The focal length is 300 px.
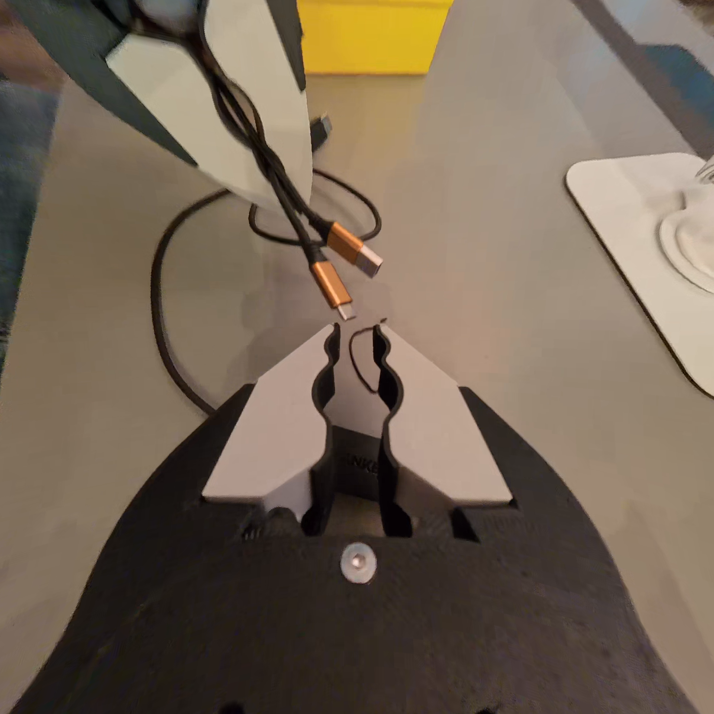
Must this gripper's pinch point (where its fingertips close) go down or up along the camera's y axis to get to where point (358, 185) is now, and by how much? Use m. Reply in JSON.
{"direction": "up", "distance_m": 0.123}

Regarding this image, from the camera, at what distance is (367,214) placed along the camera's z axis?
0.756ft

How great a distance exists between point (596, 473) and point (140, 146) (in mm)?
387

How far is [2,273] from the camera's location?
21.1 cm

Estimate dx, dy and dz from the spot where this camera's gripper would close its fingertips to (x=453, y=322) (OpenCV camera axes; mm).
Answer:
(65, -8, 50)

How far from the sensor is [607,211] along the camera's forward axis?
25.4 cm

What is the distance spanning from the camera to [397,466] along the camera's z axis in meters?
0.070

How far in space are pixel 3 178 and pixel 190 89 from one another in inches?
8.79

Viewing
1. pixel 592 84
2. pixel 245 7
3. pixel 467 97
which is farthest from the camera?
pixel 592 84

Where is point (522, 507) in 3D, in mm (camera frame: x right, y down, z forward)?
(34, 31, 62)

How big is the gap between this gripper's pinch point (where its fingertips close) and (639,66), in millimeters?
510

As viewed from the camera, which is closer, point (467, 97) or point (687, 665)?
point (687, 665)

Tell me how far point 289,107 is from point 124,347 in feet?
0.505

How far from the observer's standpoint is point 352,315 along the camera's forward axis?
131 millimetres

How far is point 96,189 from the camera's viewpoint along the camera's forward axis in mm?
211

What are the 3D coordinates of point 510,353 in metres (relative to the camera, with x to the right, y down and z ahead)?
(0.102, -0.003, 0.199)

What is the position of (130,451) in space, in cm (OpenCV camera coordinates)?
(-11.7, 4.9, 15.4)

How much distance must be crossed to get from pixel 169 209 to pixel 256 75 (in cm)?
12.6

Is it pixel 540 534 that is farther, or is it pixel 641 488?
pixel 641 488

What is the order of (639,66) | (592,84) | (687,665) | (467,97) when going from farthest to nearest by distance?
(639,66)
(592,84)
(467,97)
(687,665)

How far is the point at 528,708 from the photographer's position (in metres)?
0.037

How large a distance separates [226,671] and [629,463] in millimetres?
231

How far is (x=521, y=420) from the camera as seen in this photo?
7.21 inches

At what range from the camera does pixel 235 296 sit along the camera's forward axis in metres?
0.193

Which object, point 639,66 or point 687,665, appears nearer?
point 687,665

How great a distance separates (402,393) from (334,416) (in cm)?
8.8

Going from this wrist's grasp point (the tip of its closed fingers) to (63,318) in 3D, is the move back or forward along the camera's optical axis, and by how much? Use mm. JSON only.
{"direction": "forward", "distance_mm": 23}
